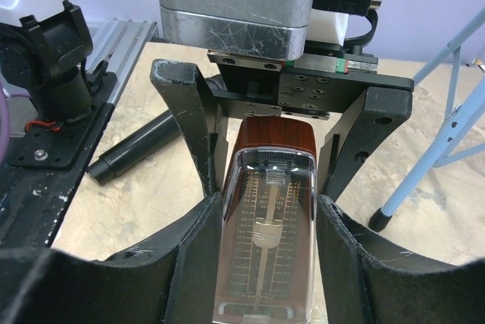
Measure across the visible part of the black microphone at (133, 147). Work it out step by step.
Physical size ≈ 3.2 cm
Opposite edges: (126, 137), (141, 159)
Apparent size = √((141 − 126)² + (159 − 137)²) = 27 px
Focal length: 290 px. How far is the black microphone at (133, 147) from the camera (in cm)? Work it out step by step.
Depth = focal length × physical size / apparent size = 290 × 3.2 / 27 = 34.4 cm
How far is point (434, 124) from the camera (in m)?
0.49
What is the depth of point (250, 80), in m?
0.16
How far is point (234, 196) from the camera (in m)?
0.14
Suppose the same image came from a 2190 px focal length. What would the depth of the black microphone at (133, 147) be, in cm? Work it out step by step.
Depth = focal length × physical size / apparent size = 2190 × 3.2 / 27 = 259.6 cm
